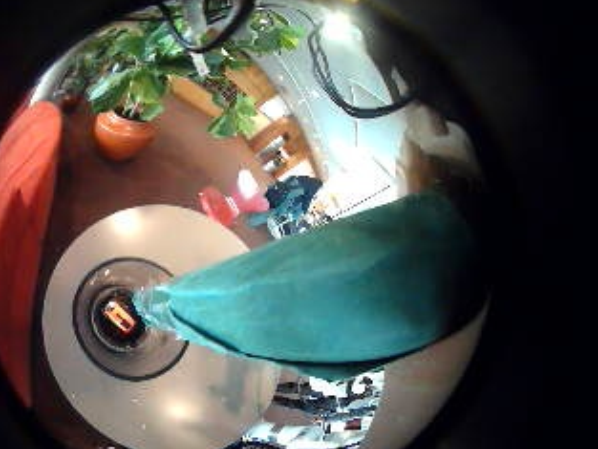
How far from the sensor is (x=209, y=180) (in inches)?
78.88

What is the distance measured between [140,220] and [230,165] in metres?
3.512

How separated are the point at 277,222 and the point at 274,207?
108.6cm

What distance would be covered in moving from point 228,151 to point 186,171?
2.472 m

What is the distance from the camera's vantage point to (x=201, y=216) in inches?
19.29

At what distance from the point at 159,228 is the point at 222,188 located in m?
2.274

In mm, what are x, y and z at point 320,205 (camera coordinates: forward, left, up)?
(5367, -758, 678)

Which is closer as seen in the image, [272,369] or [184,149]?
[272,369]

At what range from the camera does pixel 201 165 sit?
6.656 feet

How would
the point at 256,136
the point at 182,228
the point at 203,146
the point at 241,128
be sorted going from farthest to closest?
the point at 256,136, the point at 203,146, the point at 241,128, the point at 182,228

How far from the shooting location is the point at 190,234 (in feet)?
1.298

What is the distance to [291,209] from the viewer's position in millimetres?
2856

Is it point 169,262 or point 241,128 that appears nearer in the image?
point 169,262

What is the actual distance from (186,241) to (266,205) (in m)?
1.042

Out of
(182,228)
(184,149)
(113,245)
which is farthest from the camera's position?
(184,149)

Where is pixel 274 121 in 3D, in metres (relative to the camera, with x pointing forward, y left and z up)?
(5.749, 0.690, 4.606)

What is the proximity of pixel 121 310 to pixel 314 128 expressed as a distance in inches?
274.10

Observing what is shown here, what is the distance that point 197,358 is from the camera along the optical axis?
0.665 ft

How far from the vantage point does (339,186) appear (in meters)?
5.378

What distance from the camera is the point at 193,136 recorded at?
2331 millimetres

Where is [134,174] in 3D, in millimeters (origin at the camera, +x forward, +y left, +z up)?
(779, 1547, 632)

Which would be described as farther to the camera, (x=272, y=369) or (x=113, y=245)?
(x=272, y=369)

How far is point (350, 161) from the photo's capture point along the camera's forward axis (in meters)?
5.170
